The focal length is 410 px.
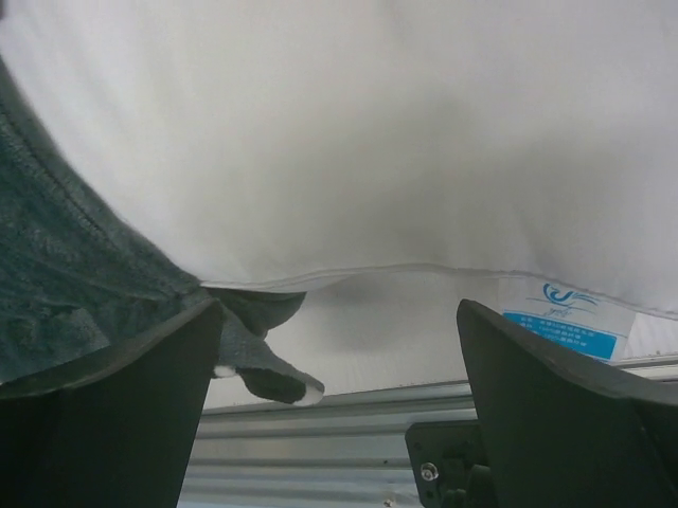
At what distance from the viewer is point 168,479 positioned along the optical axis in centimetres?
10.6

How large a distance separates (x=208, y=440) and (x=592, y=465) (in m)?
0.457

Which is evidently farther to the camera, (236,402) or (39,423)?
(236,402)

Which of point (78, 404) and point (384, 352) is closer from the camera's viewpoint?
point (78, 404)

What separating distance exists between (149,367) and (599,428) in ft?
0.298

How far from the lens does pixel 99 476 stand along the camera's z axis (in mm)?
77

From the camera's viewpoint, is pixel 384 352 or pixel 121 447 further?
pixel 384 352

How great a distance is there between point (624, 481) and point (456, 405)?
28.0cm

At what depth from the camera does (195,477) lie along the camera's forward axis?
1.517 feet

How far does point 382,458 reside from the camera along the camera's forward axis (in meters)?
0.366

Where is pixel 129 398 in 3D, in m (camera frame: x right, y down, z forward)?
(-0.045, 0.029, 0.086)

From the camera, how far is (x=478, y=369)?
0.127 meters

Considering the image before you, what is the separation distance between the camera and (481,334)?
0.404 feet

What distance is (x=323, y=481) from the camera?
395 millimetres

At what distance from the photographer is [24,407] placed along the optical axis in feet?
0.191

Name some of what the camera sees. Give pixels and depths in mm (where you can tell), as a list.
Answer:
- small blue-printed tag (572, 323)
- metal rail (339, 407): 382 mm
- pillow (371, 138)

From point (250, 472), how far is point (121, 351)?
39.5 cm

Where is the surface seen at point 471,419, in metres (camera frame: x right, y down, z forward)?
(0.100, 0.123, 0.317)
